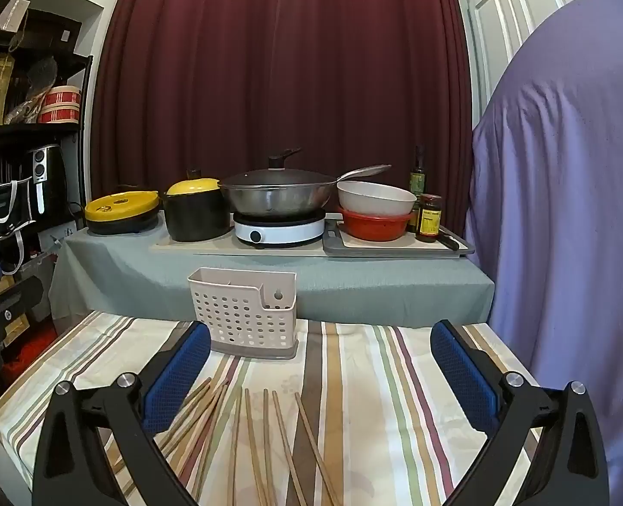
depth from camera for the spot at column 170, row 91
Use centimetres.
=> 89.1 centimetres
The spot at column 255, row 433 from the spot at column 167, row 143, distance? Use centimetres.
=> 114.2 centimetres
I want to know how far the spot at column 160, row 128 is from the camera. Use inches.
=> 37.3 inches
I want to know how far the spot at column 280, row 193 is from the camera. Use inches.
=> 23.0 inches
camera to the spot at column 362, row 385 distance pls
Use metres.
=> 0.382 metres
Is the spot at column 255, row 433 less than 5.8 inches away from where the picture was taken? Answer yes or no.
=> No
